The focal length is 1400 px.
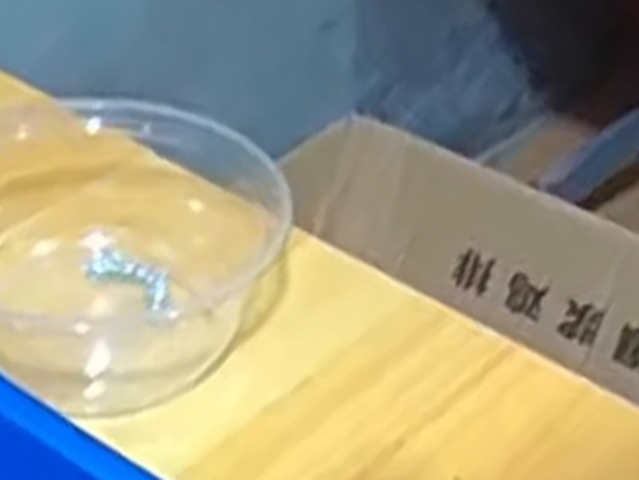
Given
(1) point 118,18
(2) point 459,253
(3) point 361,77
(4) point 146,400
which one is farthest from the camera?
(3) point 361,77

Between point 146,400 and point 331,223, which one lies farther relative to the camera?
point 331,223

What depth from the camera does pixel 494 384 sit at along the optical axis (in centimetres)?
50.0

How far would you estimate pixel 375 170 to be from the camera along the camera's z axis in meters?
1.20

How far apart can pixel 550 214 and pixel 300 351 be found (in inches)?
25.23

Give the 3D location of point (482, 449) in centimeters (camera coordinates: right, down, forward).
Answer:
(5.5, 7.0, 47.4)

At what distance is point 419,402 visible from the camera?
500 mm

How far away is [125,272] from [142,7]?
0.56 meters

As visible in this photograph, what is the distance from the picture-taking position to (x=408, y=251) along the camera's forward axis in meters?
1.20

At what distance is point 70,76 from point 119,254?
560mm

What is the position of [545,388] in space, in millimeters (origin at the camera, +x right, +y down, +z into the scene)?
(80, 53, 502)

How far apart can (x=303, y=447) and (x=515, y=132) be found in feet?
3.94

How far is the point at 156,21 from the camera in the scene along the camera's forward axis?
107.4cm

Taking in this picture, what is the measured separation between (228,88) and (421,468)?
2.355ft

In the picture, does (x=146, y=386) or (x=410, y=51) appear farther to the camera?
(x=410, y=51)

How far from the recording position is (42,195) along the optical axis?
1.869 ft

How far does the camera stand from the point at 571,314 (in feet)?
3.73

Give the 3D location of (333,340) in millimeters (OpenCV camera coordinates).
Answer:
(5, 38, 529)

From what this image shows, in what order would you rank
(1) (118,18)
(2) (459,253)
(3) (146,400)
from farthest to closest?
(2) (459,253), (1) (118,18), (3) (146,400)

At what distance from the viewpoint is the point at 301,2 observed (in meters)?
1.23

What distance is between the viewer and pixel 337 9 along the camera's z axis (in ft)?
4.15

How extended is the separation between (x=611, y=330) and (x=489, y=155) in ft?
1.88
